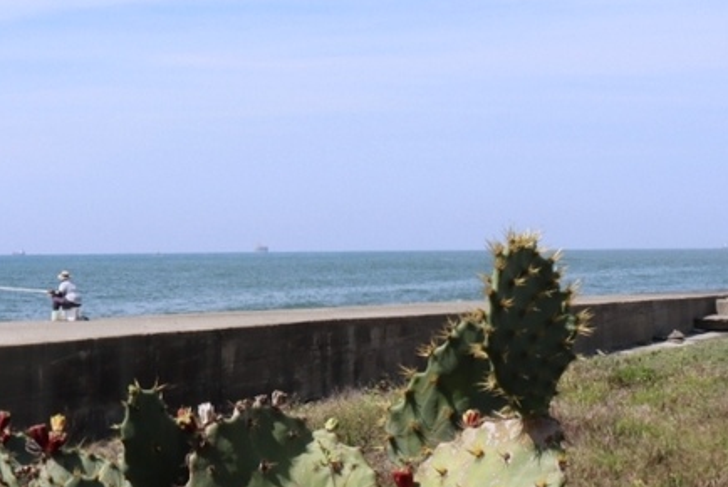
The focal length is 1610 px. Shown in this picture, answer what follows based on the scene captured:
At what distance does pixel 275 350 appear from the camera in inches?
560

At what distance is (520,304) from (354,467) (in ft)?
8.09

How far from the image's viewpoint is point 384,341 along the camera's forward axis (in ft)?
54.6

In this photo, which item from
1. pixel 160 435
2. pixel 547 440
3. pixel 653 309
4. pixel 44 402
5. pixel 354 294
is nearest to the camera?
pixel 160 435

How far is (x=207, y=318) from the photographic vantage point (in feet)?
51.3

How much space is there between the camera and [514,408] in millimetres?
5135

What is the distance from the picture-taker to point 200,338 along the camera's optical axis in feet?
42.9

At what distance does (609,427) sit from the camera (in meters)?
10.8

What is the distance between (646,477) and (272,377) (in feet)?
19.2

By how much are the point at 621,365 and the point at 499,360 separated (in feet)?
35.3

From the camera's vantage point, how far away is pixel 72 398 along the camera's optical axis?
11.1 metres

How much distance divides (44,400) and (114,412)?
856mm

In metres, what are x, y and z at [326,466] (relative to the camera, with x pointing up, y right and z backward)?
(-0.49, -0.08, -3.51)

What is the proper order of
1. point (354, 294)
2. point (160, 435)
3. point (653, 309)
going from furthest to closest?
point (354, 294) → point (653, 309) → point (160, 435)

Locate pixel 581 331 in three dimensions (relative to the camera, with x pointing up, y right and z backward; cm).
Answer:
(-35, 85, -631)

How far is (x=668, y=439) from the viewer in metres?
10.1

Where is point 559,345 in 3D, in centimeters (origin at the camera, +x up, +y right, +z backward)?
(-39, 74, -616)

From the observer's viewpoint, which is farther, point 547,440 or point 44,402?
point 44,402

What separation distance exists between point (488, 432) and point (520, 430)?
7cm

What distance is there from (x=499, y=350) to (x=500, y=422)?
228 cm

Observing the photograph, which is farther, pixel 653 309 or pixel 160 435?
pixel 653 309

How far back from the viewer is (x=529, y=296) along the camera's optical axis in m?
5.92
